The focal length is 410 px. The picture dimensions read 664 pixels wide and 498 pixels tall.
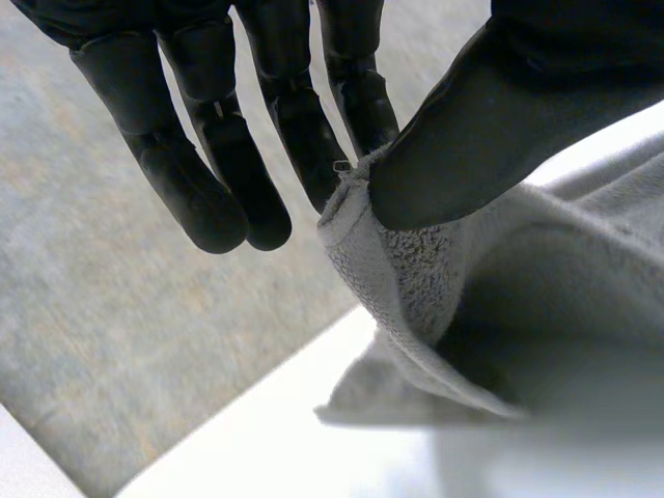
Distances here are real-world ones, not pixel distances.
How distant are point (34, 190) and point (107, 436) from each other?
33.8cm

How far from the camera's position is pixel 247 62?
58.2 centimetres

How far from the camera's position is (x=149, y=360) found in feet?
1.82

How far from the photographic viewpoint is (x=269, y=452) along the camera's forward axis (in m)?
0.39

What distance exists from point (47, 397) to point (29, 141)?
13.06 inches

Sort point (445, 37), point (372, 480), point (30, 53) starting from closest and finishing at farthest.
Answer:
1. point (372, 480)
2. point (30, 53)
3. point (445, 37)

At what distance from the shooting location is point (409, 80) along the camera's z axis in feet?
2.12

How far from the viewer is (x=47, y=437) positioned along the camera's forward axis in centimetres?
52.6

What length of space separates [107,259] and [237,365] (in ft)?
0.75

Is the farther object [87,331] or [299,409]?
[87,331]

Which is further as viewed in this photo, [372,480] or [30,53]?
[30,53]

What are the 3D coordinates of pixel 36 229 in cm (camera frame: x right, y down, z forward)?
(-38.1, -2.9, 51.9)

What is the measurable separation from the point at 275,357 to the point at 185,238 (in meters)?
0.21

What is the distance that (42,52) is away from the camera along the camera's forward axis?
0.52 meters

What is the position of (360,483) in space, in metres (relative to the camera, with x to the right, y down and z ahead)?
(0.019, 0.157, 0.275)

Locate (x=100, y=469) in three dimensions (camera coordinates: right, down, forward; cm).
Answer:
(-31.3, 29.2, 54.2)

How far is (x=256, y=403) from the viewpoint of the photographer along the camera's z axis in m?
0.52

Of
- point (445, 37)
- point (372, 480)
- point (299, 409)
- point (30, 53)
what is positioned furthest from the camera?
point (445, 37)

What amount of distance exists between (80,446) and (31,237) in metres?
0.28

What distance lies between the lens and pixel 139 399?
553 millimetres

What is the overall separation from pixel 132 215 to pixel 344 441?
409 mm

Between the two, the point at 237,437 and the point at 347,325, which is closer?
the point at 237,437

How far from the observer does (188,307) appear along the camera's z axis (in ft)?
1.86
